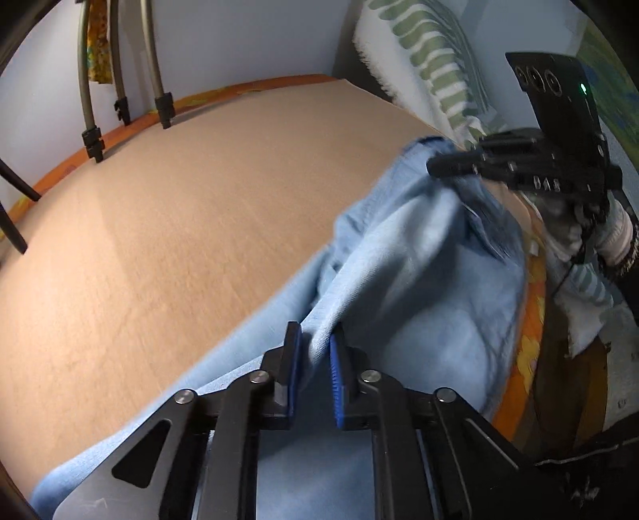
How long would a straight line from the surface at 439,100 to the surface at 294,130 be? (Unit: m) about 0.348 m
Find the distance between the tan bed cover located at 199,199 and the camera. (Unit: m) about 0.192 m
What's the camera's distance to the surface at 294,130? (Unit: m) about 0.278 m
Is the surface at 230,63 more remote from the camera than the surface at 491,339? yes
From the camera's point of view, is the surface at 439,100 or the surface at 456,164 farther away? the surface at 439,100
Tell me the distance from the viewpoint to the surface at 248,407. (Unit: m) about 0.060 m
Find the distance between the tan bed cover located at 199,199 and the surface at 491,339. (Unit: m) about 0.271 m
